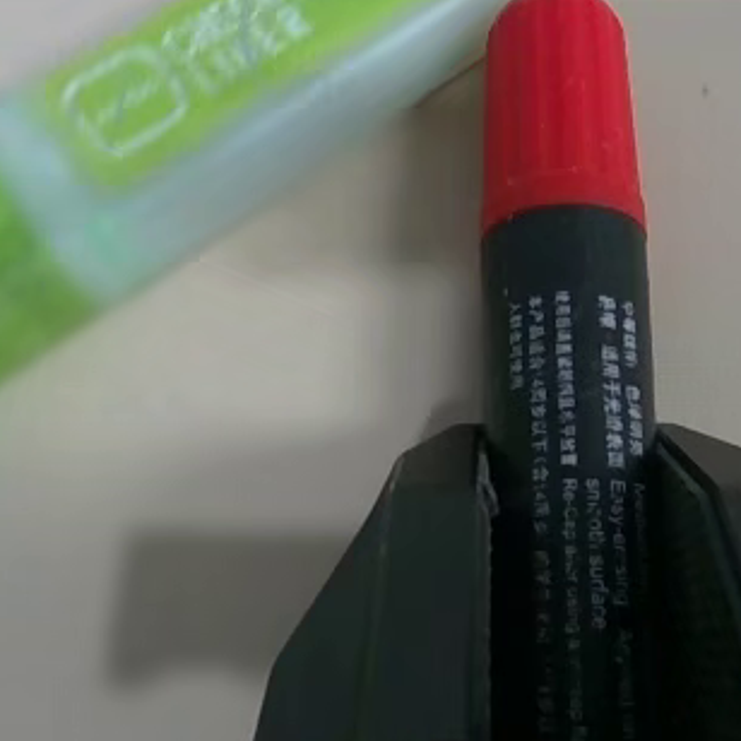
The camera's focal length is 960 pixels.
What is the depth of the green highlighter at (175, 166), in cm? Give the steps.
True size ≈ 2.4 cm
Edge pixels: (101, 47), (218, 235)
Size in the image = √((218 - 101)² + (235 - 47)²) = 221 px
Distance = focal length × true size / size in the image = 960 × 2.4 / 221 = 10.4 cm
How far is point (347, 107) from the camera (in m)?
0.109
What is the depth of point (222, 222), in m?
0.109
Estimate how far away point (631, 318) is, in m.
0.095
